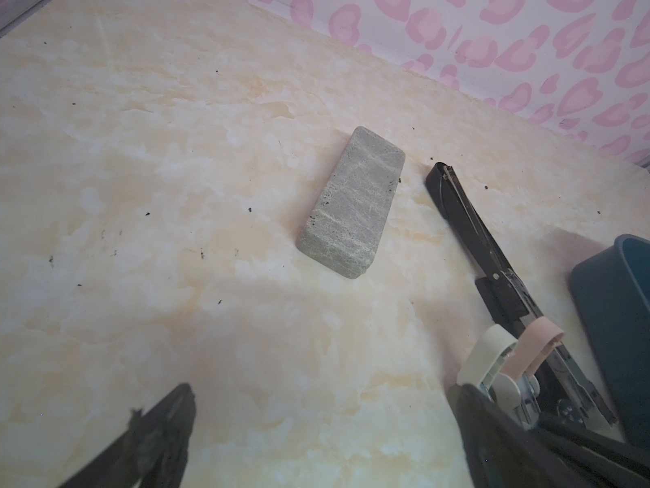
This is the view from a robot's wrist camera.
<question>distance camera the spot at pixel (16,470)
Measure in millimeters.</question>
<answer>138 millimetres from the camera.</answer>
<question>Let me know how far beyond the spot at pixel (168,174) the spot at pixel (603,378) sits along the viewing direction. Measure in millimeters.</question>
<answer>Roughly 51 millimetres farther from the camera.</answer>
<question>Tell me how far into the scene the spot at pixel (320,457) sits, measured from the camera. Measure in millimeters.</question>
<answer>182 millimetres or so.</answer>
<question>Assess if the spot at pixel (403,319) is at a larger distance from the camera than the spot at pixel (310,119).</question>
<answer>no</answer>
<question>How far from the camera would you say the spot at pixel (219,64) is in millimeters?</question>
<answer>About 340 millimetres from the camera.</answer>
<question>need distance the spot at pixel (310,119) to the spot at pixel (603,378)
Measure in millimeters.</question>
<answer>It's about 428 millimetres.</answer>
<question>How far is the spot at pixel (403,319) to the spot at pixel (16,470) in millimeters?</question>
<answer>About 260 millimetres apart.</answer>
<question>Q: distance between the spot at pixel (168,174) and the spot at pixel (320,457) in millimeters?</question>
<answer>Straight line: 244 millimetres.</answer>
